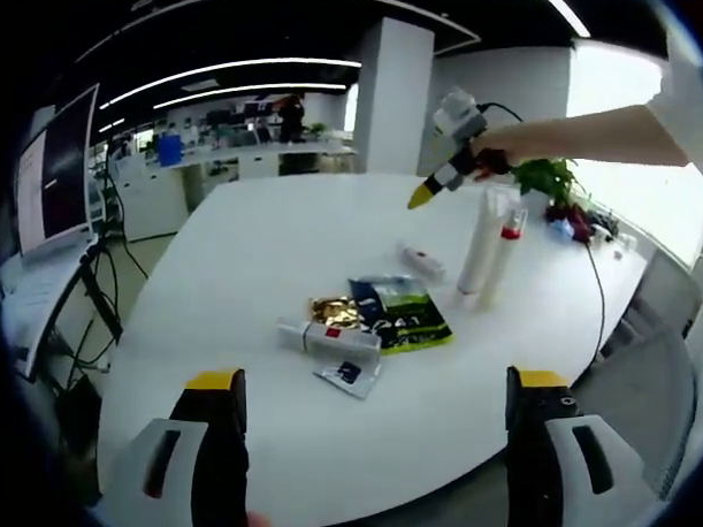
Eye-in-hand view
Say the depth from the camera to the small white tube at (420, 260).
16.1 in.
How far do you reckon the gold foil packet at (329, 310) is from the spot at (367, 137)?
106.8 in.
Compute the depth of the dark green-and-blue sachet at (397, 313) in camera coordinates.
12.8 in.
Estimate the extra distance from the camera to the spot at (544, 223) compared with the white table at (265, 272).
15.5 in.
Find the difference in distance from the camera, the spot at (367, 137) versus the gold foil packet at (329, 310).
87.8 in.
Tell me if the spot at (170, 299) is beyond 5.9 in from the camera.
Yes.
